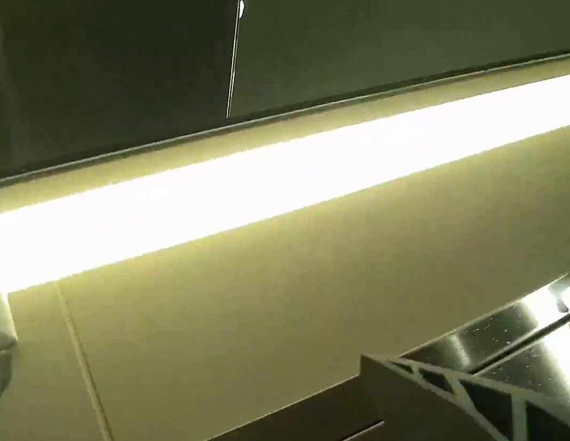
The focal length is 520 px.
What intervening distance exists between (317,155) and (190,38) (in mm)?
252

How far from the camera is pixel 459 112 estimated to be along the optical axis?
43.4cm

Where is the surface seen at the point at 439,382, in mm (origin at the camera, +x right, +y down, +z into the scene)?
(29, 29, 97)

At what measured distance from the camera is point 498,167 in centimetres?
42.8

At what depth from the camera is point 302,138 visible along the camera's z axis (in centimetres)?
36.0

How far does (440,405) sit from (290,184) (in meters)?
0.29

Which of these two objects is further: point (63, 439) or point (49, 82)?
point (49, 82)

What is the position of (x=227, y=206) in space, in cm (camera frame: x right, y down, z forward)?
(-3.7, -0.9, 34.7)

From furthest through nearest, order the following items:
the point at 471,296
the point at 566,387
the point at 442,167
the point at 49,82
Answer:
the point at 49,82, the point at 442,167, the point at 471,296, the point at 566,387

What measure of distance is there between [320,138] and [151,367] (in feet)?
0.65

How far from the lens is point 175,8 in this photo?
55.8 centimetres

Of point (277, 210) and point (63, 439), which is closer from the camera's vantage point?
point (63, 439)

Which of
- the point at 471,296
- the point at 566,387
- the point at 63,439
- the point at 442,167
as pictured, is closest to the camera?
the point at 63,439

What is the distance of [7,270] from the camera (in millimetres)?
281

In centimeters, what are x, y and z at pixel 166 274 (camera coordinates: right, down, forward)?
(-6.9, 3.2, 30.3)

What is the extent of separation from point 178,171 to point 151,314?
0.306ft

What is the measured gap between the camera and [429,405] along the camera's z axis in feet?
0.30

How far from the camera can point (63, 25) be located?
518 mm

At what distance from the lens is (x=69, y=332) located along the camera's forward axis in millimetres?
264

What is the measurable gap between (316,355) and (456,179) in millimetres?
199

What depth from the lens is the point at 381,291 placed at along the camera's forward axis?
32.1cm

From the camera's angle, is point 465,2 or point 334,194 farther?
point 465,2

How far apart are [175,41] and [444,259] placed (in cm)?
35.8
